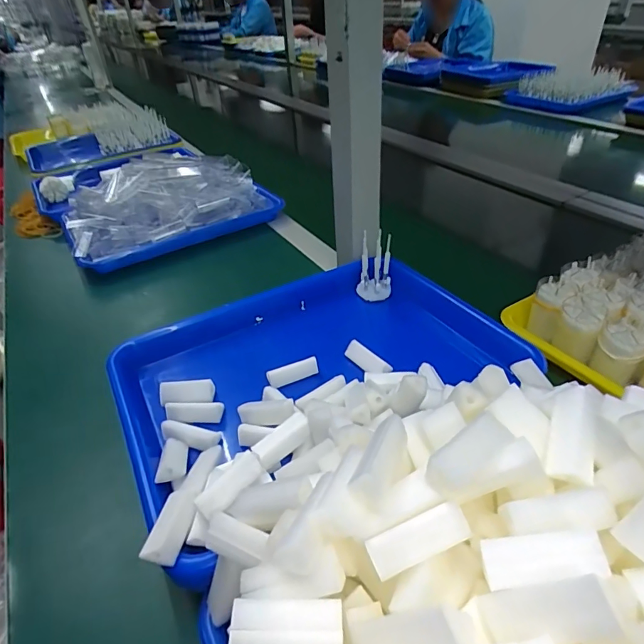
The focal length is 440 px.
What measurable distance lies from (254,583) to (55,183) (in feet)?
3.083

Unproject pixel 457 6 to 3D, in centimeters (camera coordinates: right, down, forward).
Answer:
(64.6, -150.1, 209.7)

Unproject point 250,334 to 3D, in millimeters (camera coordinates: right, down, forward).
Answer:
(-78, 14, 474)

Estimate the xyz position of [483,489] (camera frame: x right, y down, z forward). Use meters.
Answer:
(0.075, 0.078, 0.203)

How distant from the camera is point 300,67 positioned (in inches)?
96.47

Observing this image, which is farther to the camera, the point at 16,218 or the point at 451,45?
the point at 451,45

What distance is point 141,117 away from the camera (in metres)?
1.256

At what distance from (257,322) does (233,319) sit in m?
0.028

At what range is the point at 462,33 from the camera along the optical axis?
2.058m

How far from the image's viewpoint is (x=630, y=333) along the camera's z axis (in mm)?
389

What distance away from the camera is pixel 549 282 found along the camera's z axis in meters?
0.467

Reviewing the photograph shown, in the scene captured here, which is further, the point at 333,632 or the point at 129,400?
the point at 129,400

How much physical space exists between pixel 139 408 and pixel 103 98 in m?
2.370

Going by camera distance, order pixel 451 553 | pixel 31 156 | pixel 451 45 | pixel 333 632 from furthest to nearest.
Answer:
pixel 451 45 > pixel 31 156 > pixel 451 553 > pixel 333 632

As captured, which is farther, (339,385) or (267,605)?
(339,385)

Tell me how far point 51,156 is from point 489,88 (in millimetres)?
1360

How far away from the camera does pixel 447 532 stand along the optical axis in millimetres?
189

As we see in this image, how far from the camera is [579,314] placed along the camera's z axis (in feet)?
1.377

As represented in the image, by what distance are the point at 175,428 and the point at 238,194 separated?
19.91 inches

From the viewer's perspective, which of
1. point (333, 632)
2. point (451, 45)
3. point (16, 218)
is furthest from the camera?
point (451, 45)

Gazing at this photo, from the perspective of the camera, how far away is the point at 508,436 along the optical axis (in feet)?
0.673

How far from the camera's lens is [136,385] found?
0.400 metres

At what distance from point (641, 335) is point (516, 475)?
277 millimetres
